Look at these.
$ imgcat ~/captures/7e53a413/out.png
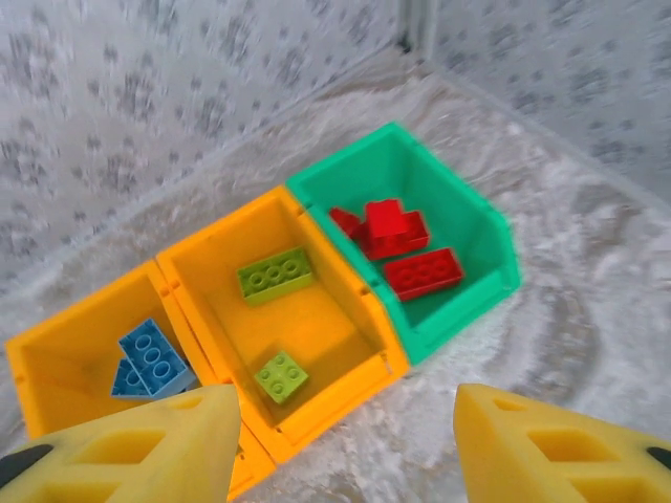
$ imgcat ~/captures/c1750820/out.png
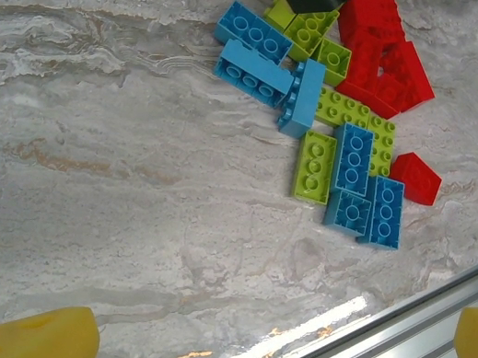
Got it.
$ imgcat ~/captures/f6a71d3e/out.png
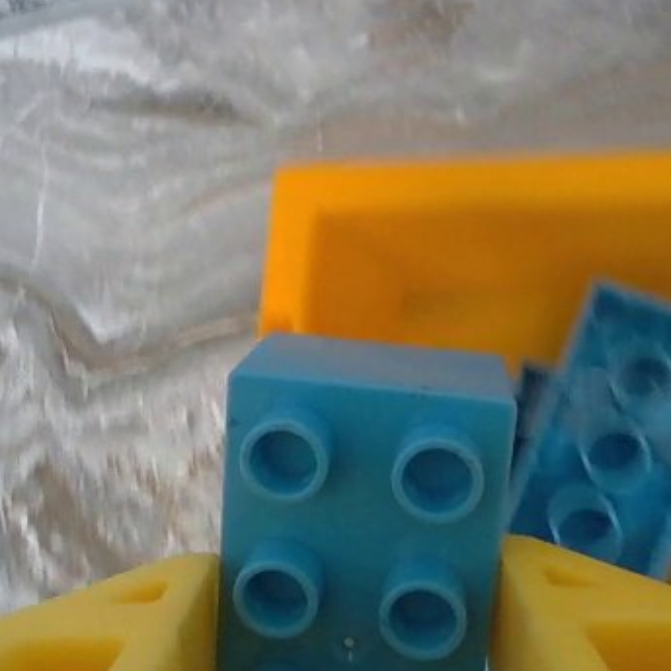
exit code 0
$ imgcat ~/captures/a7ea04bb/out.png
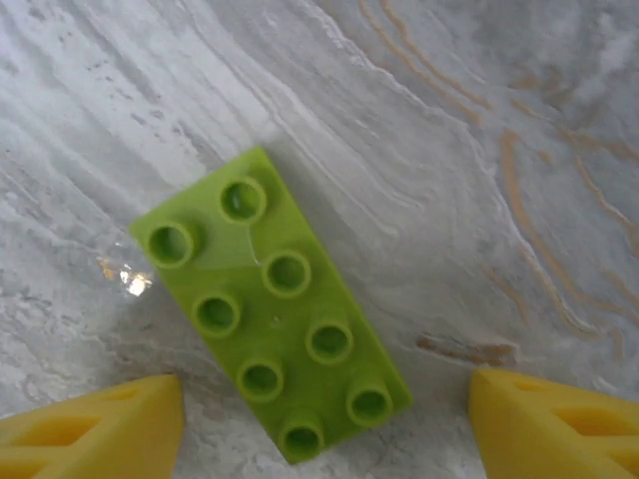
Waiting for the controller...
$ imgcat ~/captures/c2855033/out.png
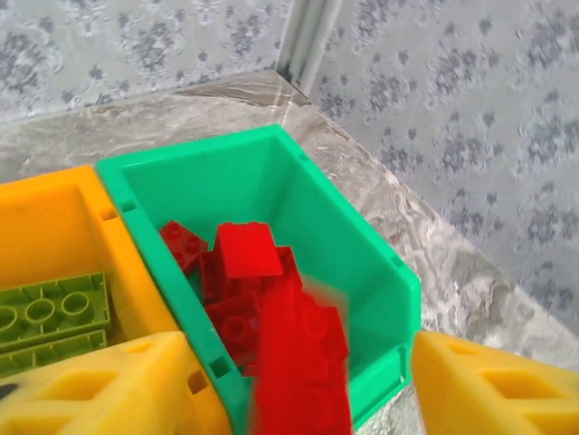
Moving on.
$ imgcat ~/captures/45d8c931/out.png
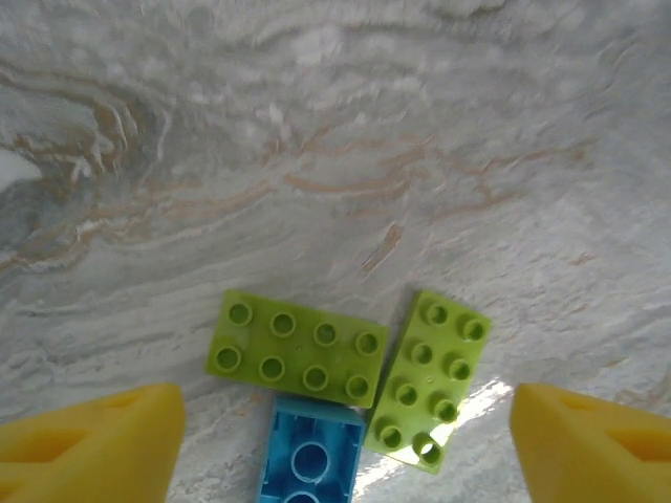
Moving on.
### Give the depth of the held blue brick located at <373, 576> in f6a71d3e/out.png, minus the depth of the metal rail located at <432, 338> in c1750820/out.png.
-26.4 centimetres

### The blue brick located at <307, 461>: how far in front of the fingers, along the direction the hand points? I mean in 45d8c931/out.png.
About 2.5 centimetres

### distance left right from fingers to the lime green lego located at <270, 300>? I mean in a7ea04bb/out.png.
1.1 centimetres left

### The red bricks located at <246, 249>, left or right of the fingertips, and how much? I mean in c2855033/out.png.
2.9 centimetres left

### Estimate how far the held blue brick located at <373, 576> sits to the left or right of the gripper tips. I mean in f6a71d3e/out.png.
0.2 centimetres right

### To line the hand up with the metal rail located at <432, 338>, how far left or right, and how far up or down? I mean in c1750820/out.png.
15.4 centimetres right; 20.8 centimetres down

